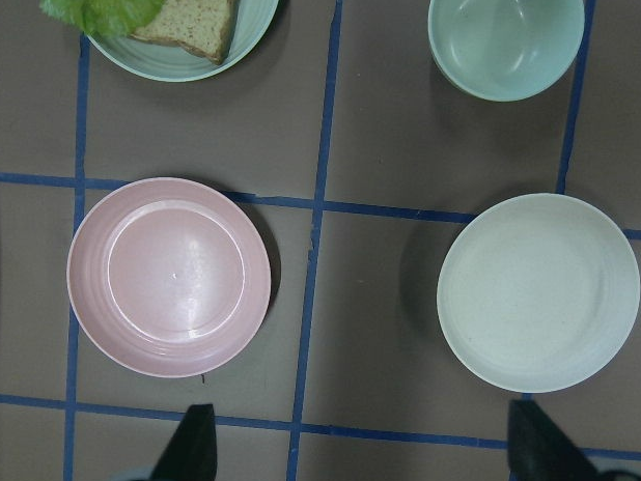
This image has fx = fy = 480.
<question>What depth would a depth sensor at the camera report for the cream-white plate located at (538,291) in mm? Answer in a sentence.</question>
<answer>Its depth is about 495 millimetres.</answer>
<question>Could you check if the pale pink plate located at (169,277) is closer to the camera than 300 millimetres?</question>
<answer>No.</answer>
<question>how far between the spot at (182,247) and the cream-white plate located at (538,291)
(Unit: mm) Answer in a sentence.</question>
<answer>The distance is about 370 millimetres.</answer>
<question>Between the spot at (398,173) and the pale pink plate located at (169,277), how far is it in mm? Tell me briefly.</question>
<answer>Best guess: 260 millimetres.</answer>
<question>From the viewpoint of this shot, is the spot at (182,247) under 1000 millimetres away?</question>
<answer>Yes.</answer>
<question>Please tell me the depth of the spot at (476,447) as seen from the camera. (Unit: mm) Answer in a sentence.</question>
<answer>It's 523 millimetres away.</answer>
